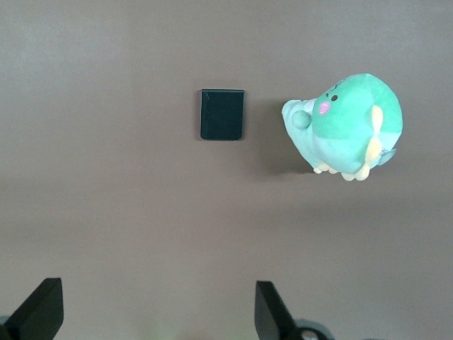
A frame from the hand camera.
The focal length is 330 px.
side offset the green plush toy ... right: 209 millimetres
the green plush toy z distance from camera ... 393 millimetres
